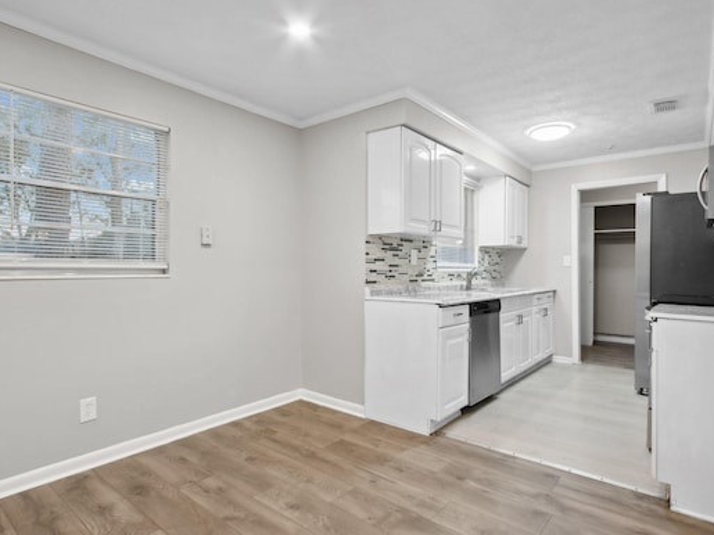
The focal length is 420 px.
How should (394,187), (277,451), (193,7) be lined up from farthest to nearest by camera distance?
1. (394,187)
2. (277,451)
3. (193,7)

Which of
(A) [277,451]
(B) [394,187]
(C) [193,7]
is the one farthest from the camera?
(B) [394,187]

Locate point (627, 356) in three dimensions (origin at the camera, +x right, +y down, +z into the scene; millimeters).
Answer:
(3630, 1204, 5537)

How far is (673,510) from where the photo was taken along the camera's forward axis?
1.96 m

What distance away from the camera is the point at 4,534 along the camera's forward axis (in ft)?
6.15

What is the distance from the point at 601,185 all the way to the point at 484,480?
408cm

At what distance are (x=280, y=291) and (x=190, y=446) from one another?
138cm

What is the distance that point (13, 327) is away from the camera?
2254 millimetres

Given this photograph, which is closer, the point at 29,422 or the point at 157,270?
the point at 29,422

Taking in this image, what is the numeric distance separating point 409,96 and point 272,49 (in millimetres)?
1075

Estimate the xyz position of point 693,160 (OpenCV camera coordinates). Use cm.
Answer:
(359, -114, 443)

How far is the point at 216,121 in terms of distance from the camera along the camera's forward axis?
3201 millimetres

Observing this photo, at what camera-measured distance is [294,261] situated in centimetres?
377

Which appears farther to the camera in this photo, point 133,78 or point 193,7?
point 133,78

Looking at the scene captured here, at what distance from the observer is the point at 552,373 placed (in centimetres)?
460

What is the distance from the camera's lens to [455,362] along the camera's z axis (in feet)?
10.1

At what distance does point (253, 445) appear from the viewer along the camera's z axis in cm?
276

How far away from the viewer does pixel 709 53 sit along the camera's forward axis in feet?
8.32

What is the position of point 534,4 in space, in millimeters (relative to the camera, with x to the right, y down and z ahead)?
(898, -1327, 2137)

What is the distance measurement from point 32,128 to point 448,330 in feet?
9.13

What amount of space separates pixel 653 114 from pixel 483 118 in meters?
1.41

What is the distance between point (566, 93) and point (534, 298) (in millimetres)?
2173

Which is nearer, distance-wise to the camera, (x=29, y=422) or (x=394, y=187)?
(x=29, y=422)
